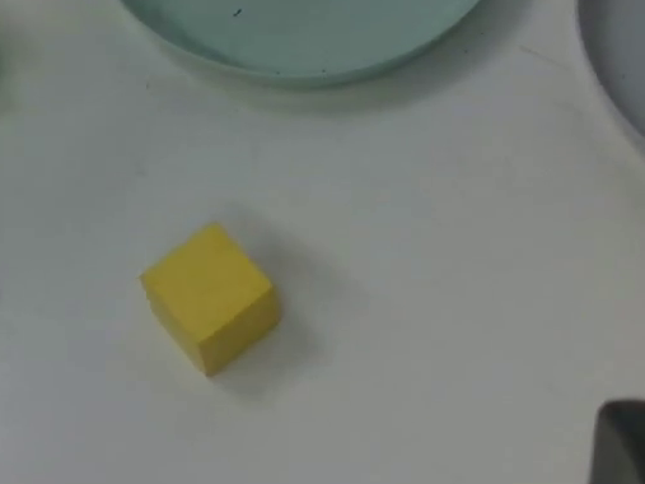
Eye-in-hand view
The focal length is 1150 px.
Query: I'd like to know the width of the yellow cube near 213,293.
Result: The yellow cube near 213,293 is approximately 3.9 centimeters in width.
